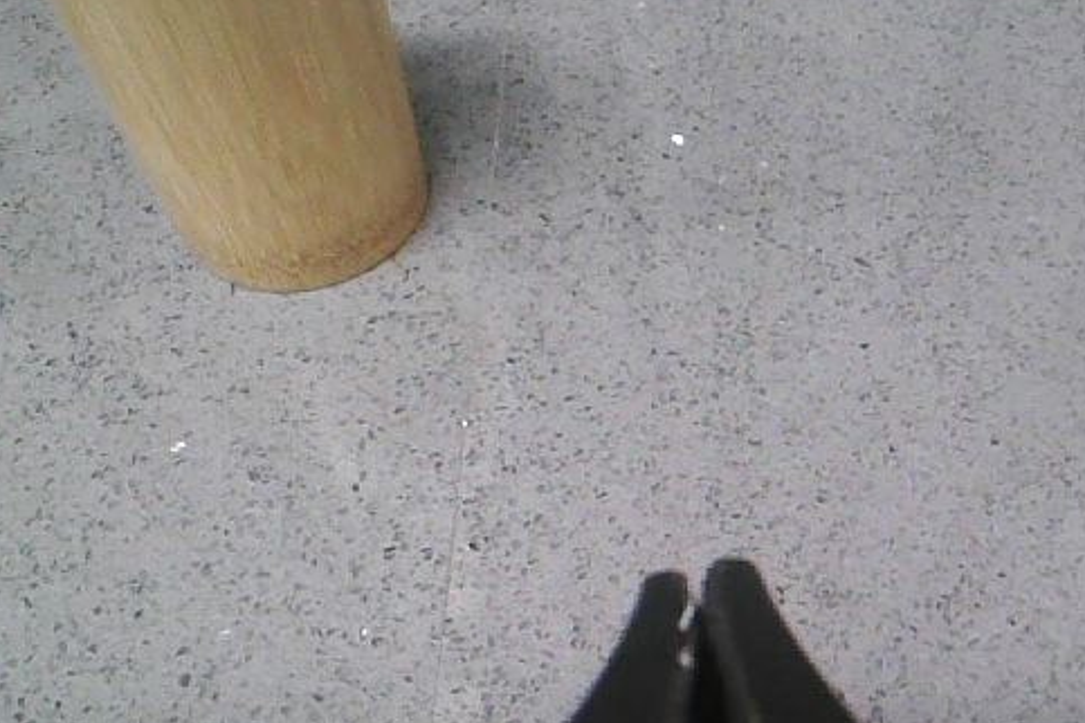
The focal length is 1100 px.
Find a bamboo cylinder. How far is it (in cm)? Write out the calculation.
Position in the image: (219, 50)
Endpoints: (95, 76), (387, 3)
Size in pixels = sqrt((387 - 95)^2 + (76 - 3)^2) = 301 px
Physical size ≈ 7.2 cm
Distance from the camera = focal length * physical size / size in pixels = 1100 * 7.2 / 301 = 26.3 cm
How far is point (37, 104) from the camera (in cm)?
38.3
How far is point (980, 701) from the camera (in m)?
0.279
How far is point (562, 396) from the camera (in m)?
0.325
